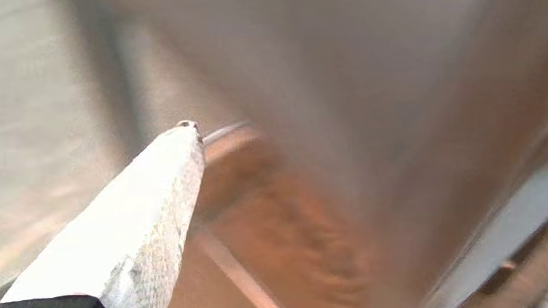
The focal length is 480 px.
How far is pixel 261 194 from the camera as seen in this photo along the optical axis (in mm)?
858

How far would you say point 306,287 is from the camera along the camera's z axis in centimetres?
75.9

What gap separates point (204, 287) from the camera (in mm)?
747

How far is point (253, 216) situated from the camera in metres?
0.83

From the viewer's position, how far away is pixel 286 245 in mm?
798

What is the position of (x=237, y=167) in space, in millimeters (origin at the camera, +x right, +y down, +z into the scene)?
(-62, 25, 888)

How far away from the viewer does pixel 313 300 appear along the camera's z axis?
0.75 metres

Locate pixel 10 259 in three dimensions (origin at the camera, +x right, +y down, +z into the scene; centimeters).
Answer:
(-39.1, 16.0, 77.1)

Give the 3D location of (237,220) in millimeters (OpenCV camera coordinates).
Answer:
(-59, 114, 823)

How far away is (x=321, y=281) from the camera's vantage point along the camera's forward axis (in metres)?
0.77

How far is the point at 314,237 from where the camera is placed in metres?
0.81

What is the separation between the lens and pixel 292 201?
0.85 m
